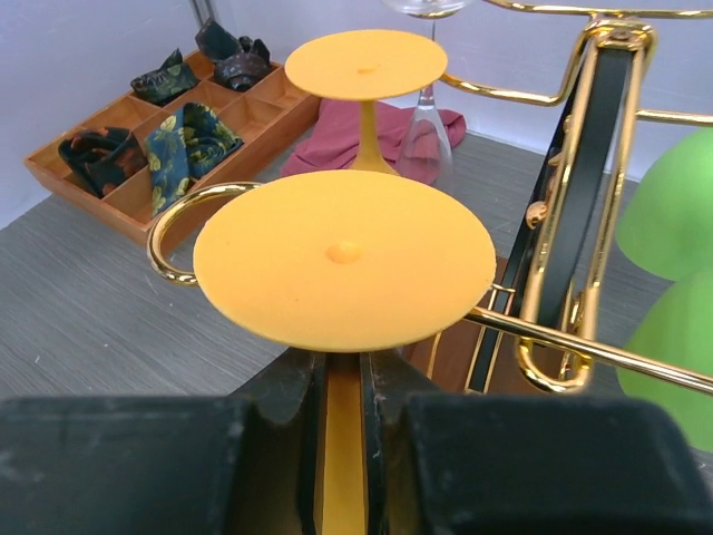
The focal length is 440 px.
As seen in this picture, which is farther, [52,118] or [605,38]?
[52,118]

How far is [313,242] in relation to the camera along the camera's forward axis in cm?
11.1

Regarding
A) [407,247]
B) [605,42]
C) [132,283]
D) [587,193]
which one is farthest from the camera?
[132,283]

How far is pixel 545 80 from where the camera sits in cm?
52.3

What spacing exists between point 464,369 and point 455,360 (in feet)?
0.037

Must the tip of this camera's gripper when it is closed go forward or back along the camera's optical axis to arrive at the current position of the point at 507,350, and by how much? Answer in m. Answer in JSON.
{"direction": "forward", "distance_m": 0.220}

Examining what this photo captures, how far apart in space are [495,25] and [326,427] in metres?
0.552

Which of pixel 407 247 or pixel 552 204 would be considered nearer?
pixel 407 247

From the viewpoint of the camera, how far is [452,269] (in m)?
0.106

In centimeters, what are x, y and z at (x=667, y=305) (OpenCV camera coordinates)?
(17.0, 1.8, 23.2)

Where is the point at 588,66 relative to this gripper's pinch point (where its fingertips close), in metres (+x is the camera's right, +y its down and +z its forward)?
(0.086, -0.090, 0.003)

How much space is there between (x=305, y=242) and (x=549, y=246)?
0.076m

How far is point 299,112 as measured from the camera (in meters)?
0.600

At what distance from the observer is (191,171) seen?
1.717 feet

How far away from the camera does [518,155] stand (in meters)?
0.562

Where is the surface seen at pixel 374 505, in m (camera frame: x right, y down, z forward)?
(0.004, 0.037, 0.069)

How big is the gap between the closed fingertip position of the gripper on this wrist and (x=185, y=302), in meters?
0.359

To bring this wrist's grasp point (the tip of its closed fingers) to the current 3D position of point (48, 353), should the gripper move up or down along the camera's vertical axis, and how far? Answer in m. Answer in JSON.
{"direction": "down", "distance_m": 0.065}

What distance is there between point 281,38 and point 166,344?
52.6 cm

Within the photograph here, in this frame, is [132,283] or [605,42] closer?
[605,42]

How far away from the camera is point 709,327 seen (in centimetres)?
20.7

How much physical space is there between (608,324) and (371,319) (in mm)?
393

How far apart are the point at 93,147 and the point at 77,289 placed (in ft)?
0.580

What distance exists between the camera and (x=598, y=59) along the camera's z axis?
0.500ft

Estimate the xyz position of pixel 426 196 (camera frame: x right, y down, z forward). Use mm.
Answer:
(22, -22, 128)

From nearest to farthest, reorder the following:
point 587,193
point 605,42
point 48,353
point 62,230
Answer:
point 587,193 < point 605,42 < point 48,353 < point 62,230

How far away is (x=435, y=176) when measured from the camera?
1.257 ft
